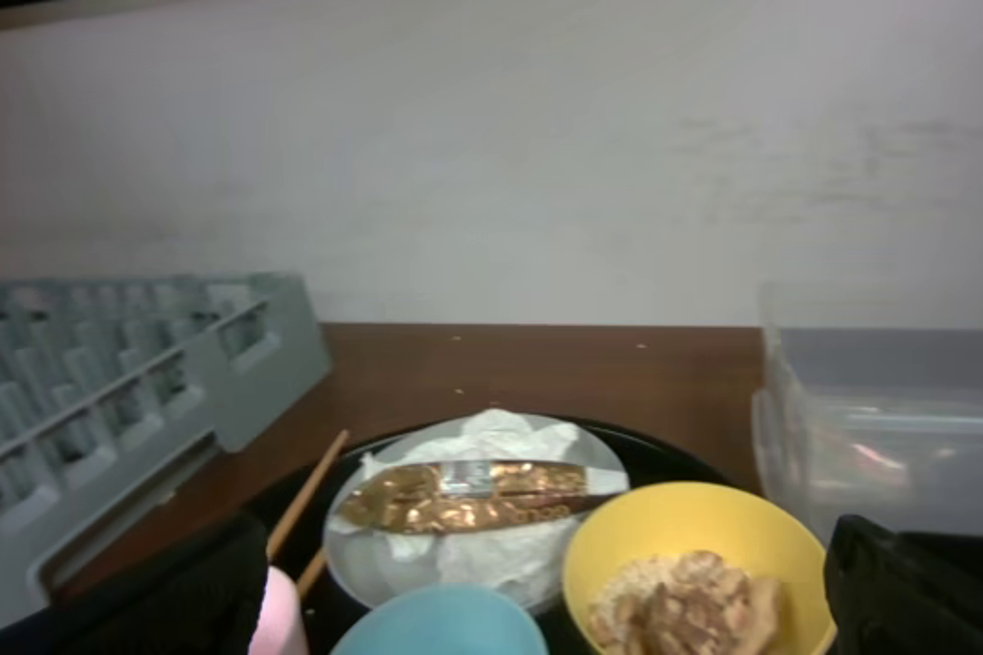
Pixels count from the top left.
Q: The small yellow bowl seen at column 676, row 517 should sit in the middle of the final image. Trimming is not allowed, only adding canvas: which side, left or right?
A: right
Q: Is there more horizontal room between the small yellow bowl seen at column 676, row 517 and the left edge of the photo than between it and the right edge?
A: yes
